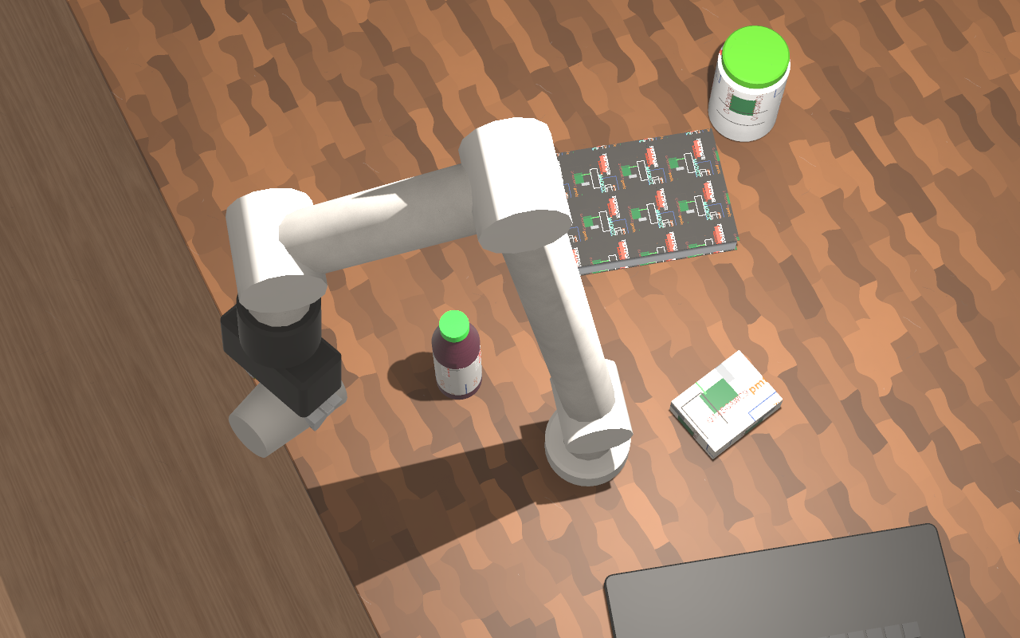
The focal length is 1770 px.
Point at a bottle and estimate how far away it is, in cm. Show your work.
Location: (457, 356)
Edges: (433, 357), (479, 352)
Size in the image = √((479 - 433)² + (357 - 352)²) = 46 px
Physical size ≈ 4.7 cm
Depth = focal length × physical size / size in the image = 1770 × 4.7 / 46 = 180.8 cm
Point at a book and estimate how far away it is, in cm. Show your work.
Location: (647, 202)
Edges: (637, 140), (657, 262)
Size in the image = √((657 - 637)² + (262 - 140)²) = 124 px
Physical size ≈ 14.6 cm
Depth = focal length × physical size / size in the image = 1770 × 14.6 / 124 = 208.4 cm
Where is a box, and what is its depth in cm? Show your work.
Location: (725, 404)
Edges: (689, 432), (761, 376)
Size in the image = √((761 - 689)² + (432 - 376)²) = 91 px
Physical size ≈ 10.1 cm
Depth = focal length × physical size / size in the image = 1770 × 10.1 / 91 = 196.5 cm
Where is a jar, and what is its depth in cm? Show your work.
Location: (749, 83)
Edges: (715, 74), (782, 92)
Size in the image = √((782 - 715)² + (92 - 74)²) = 69 px
Physical size ≈ 7.7 cm
Depth = focal length × physical size / size in the image = 1770 × 7.7 / 69 = 197.5 cm
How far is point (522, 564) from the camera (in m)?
1.85
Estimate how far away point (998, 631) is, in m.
1.82
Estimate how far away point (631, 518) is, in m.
1.87
